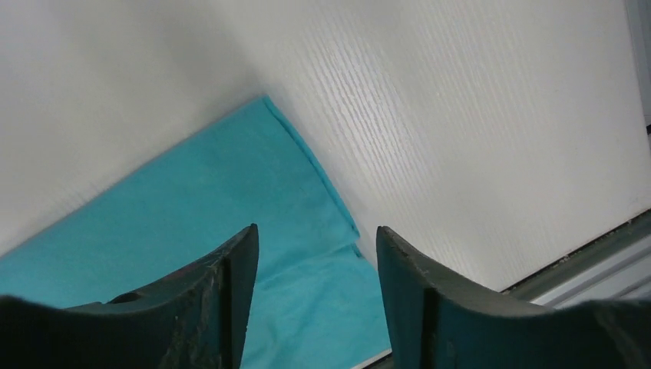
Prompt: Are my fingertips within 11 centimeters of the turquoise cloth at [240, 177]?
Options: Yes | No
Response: Yes

